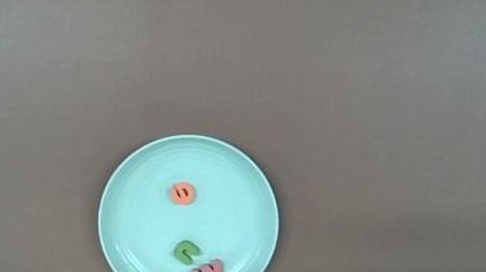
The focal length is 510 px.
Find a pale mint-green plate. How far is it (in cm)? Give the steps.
Pixel: (229, 221)
Edge pixels: (98, 222), (278, 222)
Apparent size = 278 - 98 = 180 px
Actual size ≈ 19.8 cm
Distance from the camera = focal length * actual size / apparent size = 510 * 19.8 / 180 = 56.1 cm
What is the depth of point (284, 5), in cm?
54.7
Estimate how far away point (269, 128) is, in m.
0.566
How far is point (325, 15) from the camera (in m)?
0.547
